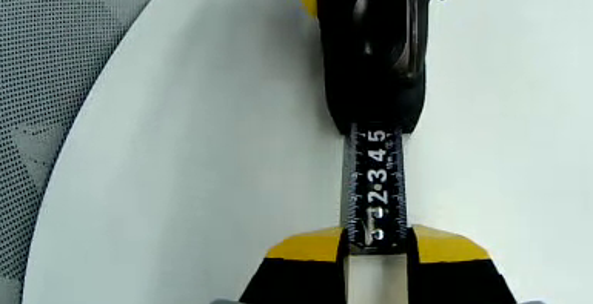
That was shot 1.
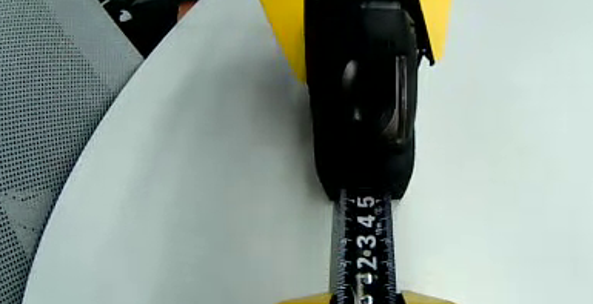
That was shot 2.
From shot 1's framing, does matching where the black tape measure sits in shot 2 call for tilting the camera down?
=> No
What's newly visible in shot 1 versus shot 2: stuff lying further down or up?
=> Down
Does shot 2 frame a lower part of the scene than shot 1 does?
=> No
